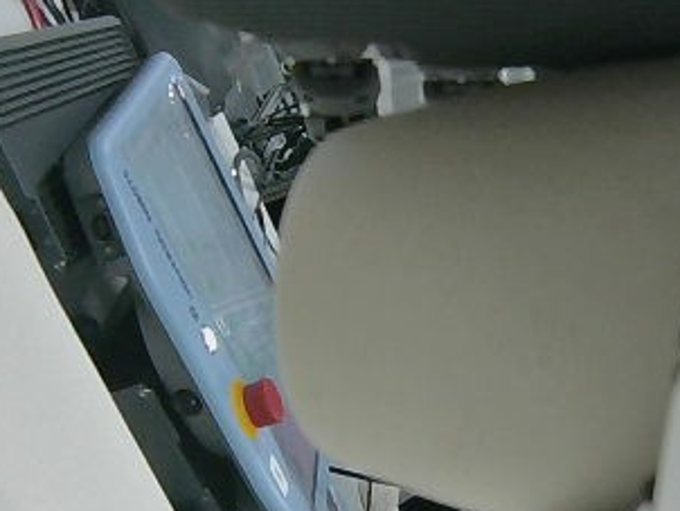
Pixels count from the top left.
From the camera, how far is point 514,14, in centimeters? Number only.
9.2
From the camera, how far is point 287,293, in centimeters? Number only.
12.4
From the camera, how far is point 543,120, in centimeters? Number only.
10.8
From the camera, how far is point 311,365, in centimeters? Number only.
12.2
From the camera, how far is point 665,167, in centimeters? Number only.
9.7
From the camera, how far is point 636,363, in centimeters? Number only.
9.8
